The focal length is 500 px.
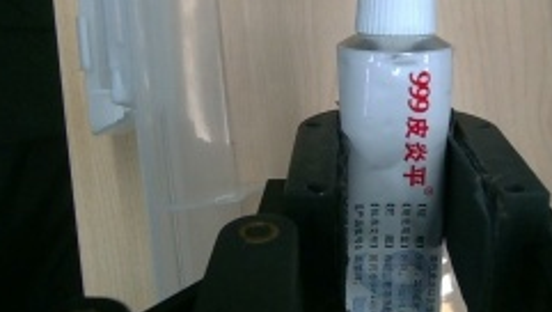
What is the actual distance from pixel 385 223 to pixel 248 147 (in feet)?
0.488

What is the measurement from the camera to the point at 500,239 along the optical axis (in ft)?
0.234

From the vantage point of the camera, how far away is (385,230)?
9.1 centimetres

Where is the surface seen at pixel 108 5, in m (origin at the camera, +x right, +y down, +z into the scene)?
(-0.044, -0.040, 0.139)

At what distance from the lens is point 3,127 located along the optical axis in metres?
0.247

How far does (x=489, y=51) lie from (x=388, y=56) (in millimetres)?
166

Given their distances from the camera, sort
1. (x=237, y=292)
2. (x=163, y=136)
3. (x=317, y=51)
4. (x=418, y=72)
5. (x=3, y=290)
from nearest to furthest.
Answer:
1. (x=237, y=292)
2. (x=418, y=72)
3. (x=163, y=136)
4. (x=317, y=51)
5. (x=3, y=290)

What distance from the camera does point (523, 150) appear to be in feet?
0.733

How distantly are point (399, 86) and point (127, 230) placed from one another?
184 mm

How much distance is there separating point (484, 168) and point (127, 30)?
102 mm

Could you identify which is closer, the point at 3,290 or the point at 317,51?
the point at 317,51

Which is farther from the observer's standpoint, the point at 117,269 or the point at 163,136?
the point at 117,269

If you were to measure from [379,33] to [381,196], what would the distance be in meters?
0.030

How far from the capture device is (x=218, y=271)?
0.066m

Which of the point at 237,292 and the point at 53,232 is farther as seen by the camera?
the point at 53,232

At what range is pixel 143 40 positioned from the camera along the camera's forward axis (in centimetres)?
13.9

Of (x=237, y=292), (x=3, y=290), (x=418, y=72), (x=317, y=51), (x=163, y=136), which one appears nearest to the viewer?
(x=237, y=292)

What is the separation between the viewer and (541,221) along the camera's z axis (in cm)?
7.0

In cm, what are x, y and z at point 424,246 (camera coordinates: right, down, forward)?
(2.8, 1.7, 9.2)

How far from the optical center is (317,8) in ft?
0.762

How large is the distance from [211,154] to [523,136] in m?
0.147

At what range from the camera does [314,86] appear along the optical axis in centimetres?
23.3

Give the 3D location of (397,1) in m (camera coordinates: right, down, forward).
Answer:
(0.022, -0.028, 0.087)
